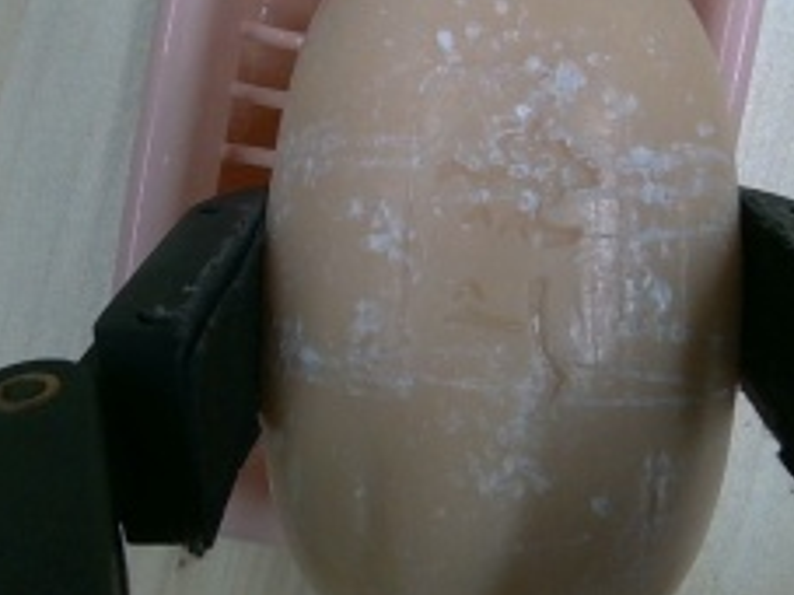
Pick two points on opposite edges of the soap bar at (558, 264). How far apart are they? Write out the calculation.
Real span ~ 5.1 cm
Opposite edges: (267, 264), (736, 264)
Apparent span = 736 - 267 = 469 px
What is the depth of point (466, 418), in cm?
7.3
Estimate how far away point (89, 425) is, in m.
0.062
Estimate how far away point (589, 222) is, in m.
0.075
